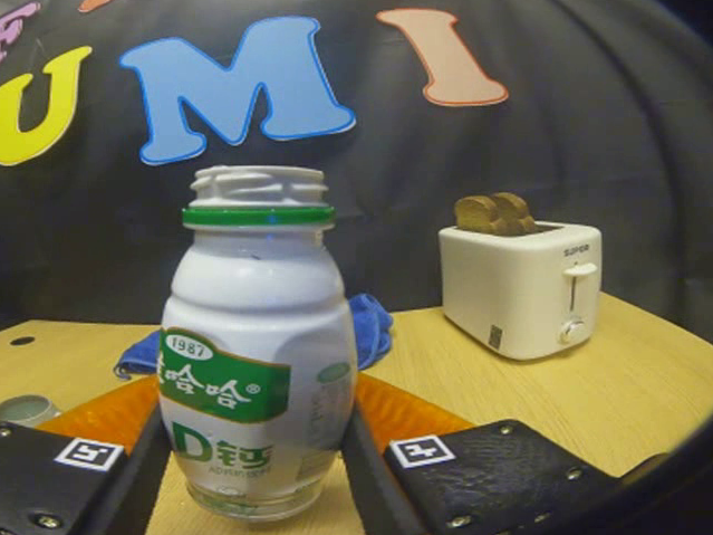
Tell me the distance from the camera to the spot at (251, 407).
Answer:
7.8 cm
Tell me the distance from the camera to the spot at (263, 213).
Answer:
7.7 cm
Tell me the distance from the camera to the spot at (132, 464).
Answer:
5.9 cm
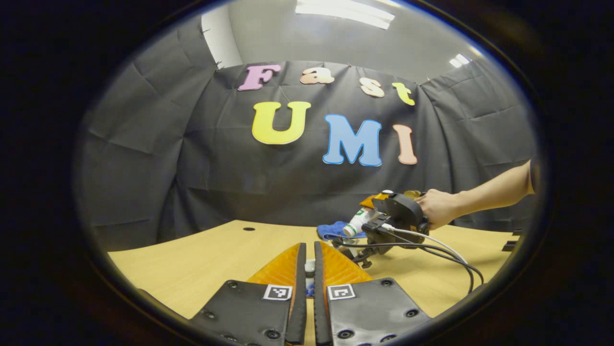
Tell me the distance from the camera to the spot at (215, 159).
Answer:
73.0 cm
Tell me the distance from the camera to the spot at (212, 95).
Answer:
75.4 cm
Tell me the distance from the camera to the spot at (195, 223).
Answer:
65.5 cm
